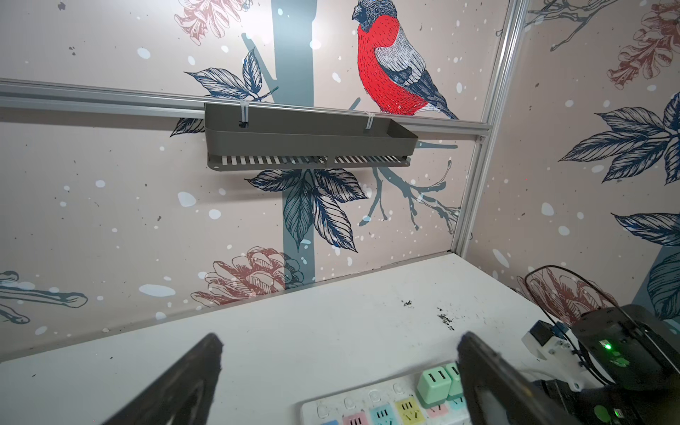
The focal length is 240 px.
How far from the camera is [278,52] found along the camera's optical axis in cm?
49.3

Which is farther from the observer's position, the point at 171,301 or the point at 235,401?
the point at 171,301

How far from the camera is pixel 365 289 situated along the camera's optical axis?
25.73 inches

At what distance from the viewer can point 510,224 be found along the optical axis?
2.429 ft

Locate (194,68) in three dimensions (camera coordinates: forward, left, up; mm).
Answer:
(443, 267, 240)

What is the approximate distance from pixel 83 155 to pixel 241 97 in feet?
0.936

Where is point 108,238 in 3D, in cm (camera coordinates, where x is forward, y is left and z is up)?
(46.2, 44.6, -5.6)

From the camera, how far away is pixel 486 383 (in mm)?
77

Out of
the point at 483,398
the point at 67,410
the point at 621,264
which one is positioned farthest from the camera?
the point at 621,264

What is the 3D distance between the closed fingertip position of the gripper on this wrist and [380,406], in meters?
0.359

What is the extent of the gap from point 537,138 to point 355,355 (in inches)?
27.73

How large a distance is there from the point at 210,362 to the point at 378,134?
0.560 metres

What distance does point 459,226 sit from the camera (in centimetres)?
88.8

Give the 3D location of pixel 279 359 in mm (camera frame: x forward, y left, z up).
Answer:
(451, 112, -269)

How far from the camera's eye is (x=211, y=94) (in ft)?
1.529

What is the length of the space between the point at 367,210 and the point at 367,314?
0.889 feet

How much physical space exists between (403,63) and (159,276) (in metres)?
0.746

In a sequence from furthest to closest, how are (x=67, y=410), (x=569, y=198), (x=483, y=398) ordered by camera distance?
(x=569, y=198) → (x=67, y=410) → (x=483, y=398)

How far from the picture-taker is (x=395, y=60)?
60.2cm

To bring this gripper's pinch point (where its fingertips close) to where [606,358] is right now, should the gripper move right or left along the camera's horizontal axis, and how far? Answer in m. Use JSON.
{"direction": "right", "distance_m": 0.293}

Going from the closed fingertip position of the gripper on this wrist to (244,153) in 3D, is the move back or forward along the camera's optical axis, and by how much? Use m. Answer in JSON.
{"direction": "forward", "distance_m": 0.274}

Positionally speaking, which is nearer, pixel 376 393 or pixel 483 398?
pixel 483 398

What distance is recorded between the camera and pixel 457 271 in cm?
76.1

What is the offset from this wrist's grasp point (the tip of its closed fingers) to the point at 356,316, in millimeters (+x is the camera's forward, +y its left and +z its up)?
(468, -43, -189)

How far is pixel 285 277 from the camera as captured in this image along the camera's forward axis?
65.5cm

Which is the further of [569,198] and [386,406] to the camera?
[569,198]

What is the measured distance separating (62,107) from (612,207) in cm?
104.1
